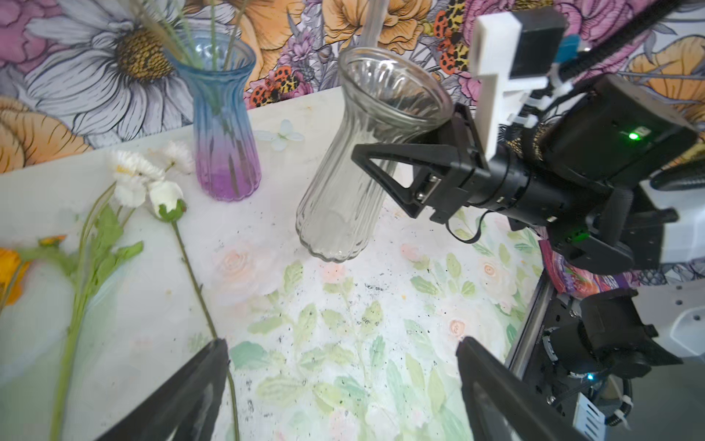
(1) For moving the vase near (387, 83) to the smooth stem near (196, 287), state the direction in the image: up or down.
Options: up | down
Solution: down
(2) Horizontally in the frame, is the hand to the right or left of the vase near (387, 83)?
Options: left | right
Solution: left
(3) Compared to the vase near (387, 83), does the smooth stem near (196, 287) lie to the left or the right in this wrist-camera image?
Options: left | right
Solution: left
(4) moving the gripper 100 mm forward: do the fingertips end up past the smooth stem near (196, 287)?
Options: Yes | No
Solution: No
